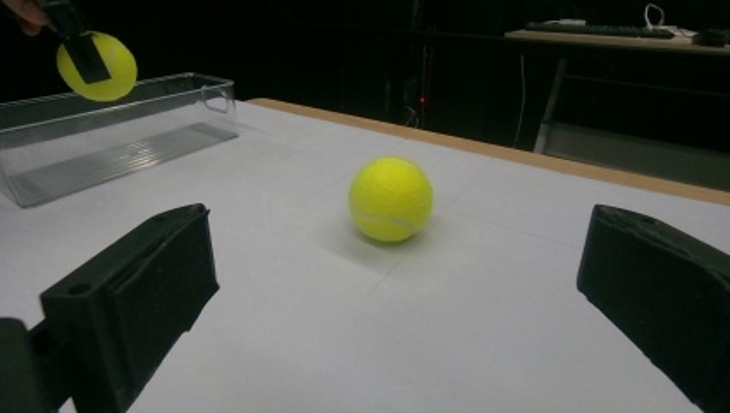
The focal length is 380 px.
The tennis ball at pixel (391, 191) less wide than 3 cm? True or false? False
What's the camera depth reading for the tennis ball at pixel (391, 191)? Roughly is fine. Use a full sentence. By my estimate, the tennis ball at pixel (391, 191) is 27 cm from the camera.
What is the distance between the camera and the box? Roughly is fine. Use a full sentence. The scene depth at the box is 35 cm.
Please give distance of the box at pixel (76, 141) from the tennis ball at pixel (391, 191). Roughly is fine. Use a full sentence. The straight-line distance between the box at pixel (76, 141) and the tennis ball at pixel (391, 191) is 31 cm.
